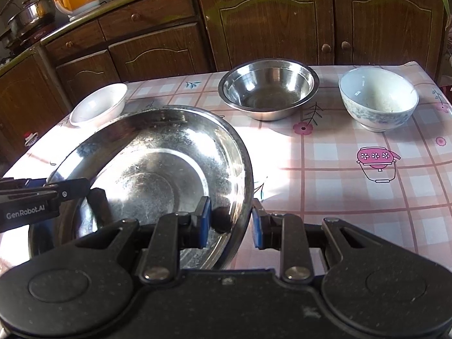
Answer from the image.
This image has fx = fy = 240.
Width-wise, the small steel bowl at pixel (268, 88) comes in at 16.5 cm.
Going straight from the large steel basin at pixel (158, 173) to the white bowl at pixel (98, 103) covers 43.2 cm.
The range from the camera to the large steel basin is 20.5 cm.
Of the small steel bowl at pixel (268, 88) and the table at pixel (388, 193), the lower depth value goes to the table.
In this image, the depth of the blue-patterned china bowl at pixel (379, 101) is roughly 34.9 cm.
The depth at the white bowl at pixel (98, 103) is 52.8 cm.
